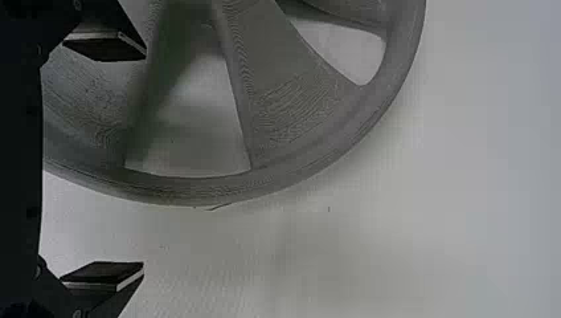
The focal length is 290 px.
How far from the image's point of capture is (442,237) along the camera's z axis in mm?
226

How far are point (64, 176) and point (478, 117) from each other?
297mm

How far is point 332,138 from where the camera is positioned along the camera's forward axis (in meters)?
0.170

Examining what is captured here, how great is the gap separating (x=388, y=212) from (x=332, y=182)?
0.166 feet

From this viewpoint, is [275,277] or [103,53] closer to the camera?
[103,53]

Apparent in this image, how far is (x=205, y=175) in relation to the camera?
19.1 centimetres

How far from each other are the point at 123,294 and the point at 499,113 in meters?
0.302

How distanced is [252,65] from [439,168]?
0.169 m

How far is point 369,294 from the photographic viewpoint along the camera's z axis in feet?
0.694

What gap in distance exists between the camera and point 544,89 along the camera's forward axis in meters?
0.256

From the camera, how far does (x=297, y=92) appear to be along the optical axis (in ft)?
0.616

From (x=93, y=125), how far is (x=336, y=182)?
16.2 cm

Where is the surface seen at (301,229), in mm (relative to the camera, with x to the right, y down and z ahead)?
(14, 49, 205)

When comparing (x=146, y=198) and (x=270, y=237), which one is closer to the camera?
(x=146, y=198)

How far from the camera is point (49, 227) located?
0.175 meters

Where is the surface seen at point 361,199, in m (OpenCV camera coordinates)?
(0.060, 0.028, 0.216)

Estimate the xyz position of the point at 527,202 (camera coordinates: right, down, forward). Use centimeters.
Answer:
(21.2, 3.5, 24.4)

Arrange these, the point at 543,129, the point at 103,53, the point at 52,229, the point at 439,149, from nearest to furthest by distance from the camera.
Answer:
the point at 103,53
the point at 52,229
the point at 439,149
the point at 543,129

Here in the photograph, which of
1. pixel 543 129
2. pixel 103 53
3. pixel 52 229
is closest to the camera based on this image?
pixel 103 53

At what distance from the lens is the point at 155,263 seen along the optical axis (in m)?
0.185

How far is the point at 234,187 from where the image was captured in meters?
0.156

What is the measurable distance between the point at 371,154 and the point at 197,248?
143mm
